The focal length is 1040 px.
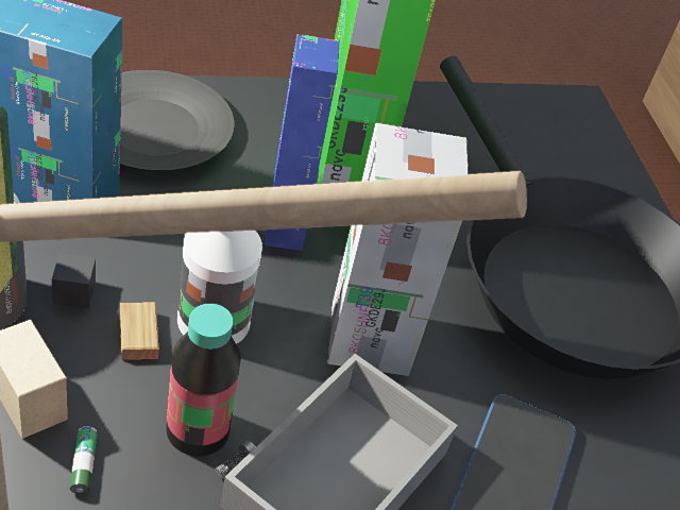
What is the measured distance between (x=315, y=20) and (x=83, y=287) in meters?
1.661

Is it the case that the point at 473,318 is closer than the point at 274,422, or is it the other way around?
the point at 274,422

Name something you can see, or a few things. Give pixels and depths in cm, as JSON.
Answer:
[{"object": "plate", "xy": [170, 120], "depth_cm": 105.9}, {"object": "bolt", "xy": [235, 459], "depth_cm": 78.4}, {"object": "tray", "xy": [343, 448], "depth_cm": 81.7}, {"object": "battery", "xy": [83, 460], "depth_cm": 75.8}]

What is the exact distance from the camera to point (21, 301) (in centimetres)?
84.6

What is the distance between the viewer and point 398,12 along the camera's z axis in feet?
2.794

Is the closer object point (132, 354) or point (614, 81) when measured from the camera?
point (132, 354)

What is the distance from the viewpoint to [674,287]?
100.2cm

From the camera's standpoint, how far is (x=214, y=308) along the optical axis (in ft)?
2.383

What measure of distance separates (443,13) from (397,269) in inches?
72.62

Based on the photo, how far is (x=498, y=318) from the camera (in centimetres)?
91.9

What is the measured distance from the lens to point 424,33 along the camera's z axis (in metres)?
0.865

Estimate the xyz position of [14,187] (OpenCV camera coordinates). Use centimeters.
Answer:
(-28.8, -6.0, 91.8)

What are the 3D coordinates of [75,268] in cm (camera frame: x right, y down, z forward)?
(-22.0, 1.1, 86.5)

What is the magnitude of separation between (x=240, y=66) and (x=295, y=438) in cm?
153.9

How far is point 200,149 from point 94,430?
1.128 feet

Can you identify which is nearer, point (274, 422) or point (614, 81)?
point (274, 422)

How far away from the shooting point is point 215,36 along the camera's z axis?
7.555ft

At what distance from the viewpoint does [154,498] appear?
762 millimetres
